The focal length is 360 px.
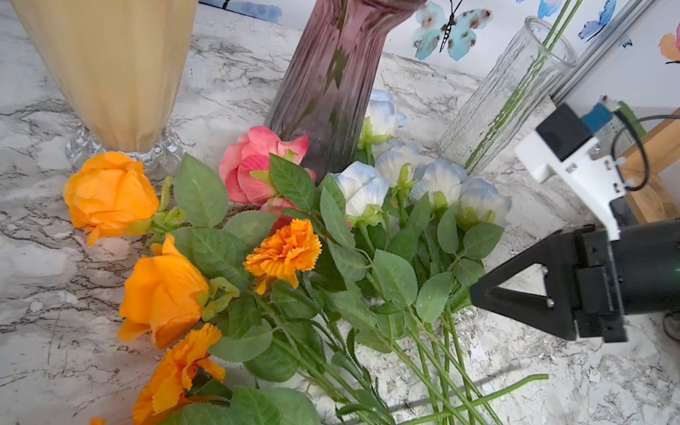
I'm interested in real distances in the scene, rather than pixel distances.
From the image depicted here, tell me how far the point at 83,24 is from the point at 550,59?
1.379 ft

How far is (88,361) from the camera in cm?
28.0

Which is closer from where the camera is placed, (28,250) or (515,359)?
(28,250)

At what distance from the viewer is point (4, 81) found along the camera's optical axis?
378mm

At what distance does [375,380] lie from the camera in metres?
0.33

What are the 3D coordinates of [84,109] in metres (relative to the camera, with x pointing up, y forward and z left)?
(0.067, 0.295, 0.180)

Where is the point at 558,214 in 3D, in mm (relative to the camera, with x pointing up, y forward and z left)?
(-4, 573, -369)

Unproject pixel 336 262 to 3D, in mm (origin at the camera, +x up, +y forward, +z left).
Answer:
(-39, 296, 1)

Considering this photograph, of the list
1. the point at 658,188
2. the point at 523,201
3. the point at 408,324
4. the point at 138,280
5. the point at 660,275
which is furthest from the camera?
the point at 658,188

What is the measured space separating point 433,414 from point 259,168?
26.5cm

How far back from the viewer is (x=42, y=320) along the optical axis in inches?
11.25

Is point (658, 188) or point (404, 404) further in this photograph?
point (658, 188)

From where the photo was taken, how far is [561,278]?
0.21m

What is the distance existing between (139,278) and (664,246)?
0.34m

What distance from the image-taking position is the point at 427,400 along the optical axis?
1.118 feet

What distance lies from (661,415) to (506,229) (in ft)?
1.02

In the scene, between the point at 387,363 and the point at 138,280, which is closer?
the point at 138,280

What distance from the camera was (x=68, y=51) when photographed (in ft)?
0.82

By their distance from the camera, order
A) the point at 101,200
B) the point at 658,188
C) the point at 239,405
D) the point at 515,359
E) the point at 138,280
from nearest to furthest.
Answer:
the point at 239,405 < the point at 138,280 < the point at 101,200 < the point at 515,359 < the point at 658,188

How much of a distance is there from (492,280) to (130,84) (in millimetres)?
278

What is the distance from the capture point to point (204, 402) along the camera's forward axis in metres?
0.24

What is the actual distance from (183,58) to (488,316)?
0.39 metres

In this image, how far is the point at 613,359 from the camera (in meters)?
0.45
